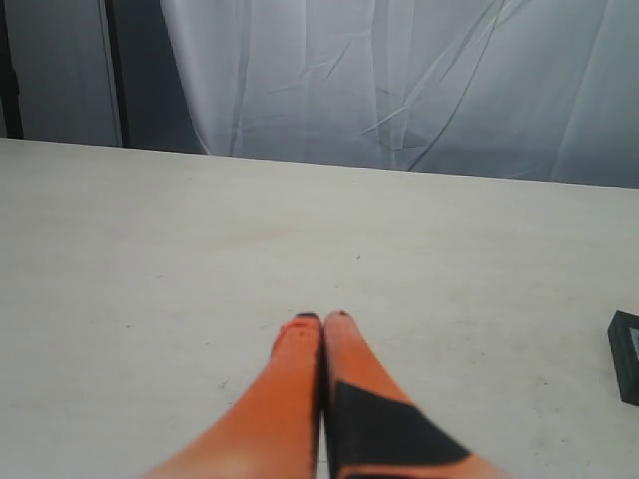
In this picture, how far from the camera is the bare tabletop near (x=150, y=259)?
Options: 0.04 meters | 0.10 meters | 0.21 meters | 0.46 meters
-> 0.46 meters
Verify: the surface at (x=359, y=102) has smaller depth from the camera than the surface at (x=57, y=312).
Options: No | Yes
-> No
Depth of the surface at (x=18, y=250) from the viewer?
Options: 0.27 meters | 0.45 meters
-> 0.45 meters
